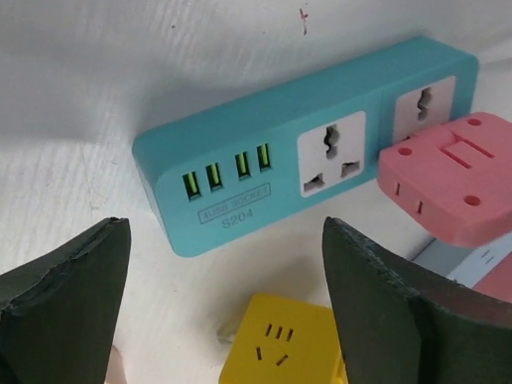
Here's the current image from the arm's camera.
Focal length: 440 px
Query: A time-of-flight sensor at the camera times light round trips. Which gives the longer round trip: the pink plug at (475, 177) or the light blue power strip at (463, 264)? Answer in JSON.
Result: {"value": "the light blue power strip"}
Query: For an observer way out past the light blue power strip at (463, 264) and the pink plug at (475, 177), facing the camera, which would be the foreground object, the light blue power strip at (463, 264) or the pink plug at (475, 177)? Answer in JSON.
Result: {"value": "the light blue power strip"}
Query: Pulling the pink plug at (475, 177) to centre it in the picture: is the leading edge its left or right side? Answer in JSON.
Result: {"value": "left"}
